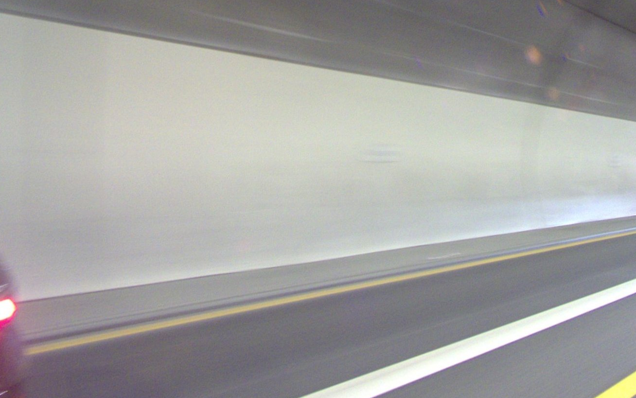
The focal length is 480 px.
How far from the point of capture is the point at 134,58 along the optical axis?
6188 mm

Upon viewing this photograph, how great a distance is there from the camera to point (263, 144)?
7399 mm

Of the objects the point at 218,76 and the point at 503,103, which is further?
the point at 503,103

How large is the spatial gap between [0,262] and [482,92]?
8.60 metres

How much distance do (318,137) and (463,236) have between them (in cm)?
392

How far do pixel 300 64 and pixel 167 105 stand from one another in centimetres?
207

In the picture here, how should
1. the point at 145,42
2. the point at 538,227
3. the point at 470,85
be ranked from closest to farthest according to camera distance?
the point at 145,42
the point at 470,85
the point at 538,227

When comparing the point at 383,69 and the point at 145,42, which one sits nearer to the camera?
the point at 145,42

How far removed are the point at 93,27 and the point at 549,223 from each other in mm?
10577

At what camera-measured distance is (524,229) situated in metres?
11.0

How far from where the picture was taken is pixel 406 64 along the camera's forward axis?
8.50 meters

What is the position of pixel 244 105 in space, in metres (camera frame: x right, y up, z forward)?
(-1.06, 1.33, 7.15)

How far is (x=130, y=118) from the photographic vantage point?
20.9 ft

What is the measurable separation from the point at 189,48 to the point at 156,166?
1553 millimetres

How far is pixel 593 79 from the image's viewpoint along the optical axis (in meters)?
12.0

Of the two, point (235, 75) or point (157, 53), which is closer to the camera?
point (157, 53)

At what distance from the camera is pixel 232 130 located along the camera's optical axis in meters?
7.14

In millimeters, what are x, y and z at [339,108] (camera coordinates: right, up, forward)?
(360, 1470, 8070)

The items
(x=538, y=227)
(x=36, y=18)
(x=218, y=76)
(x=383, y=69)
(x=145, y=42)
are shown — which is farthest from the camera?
(x=538, y=227)

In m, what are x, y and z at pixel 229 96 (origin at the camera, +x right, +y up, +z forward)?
(-1.25, 1.41, 6.97)

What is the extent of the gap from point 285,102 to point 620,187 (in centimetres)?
1220

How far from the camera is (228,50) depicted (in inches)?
265

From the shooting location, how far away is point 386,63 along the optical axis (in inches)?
325
